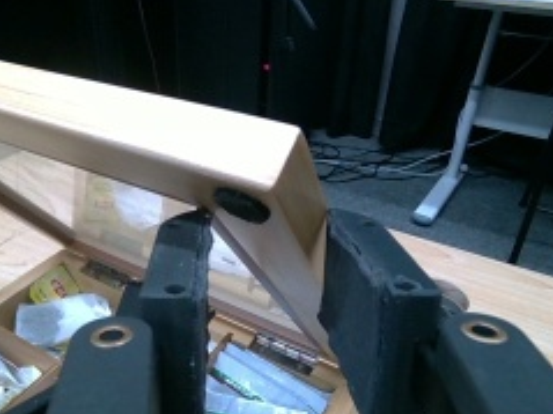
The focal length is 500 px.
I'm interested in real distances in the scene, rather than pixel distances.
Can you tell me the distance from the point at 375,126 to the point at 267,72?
75.0 cm

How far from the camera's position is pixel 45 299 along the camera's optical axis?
324 mm

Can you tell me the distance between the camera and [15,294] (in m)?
0.31

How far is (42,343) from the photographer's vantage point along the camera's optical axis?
0.963 ft

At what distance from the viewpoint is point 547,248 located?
1771 millimetres

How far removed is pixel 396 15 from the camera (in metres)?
2.22

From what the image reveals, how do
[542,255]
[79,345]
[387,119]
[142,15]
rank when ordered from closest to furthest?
[79,345] → [142,15] → [542,255] → [387,119]

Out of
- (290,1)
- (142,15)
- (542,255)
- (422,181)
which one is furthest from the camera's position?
(422,181)

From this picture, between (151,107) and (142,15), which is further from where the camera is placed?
(142,15)

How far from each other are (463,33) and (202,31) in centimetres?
108.5

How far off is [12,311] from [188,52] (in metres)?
1.72

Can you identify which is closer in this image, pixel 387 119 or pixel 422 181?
pixel 422 181

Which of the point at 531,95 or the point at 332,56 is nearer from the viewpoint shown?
the point at 531,95

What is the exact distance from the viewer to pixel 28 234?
0.49m

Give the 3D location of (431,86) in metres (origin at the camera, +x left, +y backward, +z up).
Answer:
(-0.665, -2.275, 0.523)

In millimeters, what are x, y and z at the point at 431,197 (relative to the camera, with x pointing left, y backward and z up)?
(-564, -1926, 33)

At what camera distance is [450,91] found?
90.31 inches

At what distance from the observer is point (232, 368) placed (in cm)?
27.5

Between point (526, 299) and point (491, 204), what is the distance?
1.64 m

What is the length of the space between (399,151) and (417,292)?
2401 millimetres

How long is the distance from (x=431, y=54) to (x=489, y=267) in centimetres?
189.1

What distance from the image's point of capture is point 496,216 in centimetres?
192.5

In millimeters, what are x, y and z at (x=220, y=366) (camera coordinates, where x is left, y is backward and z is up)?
(31, -276, -89)
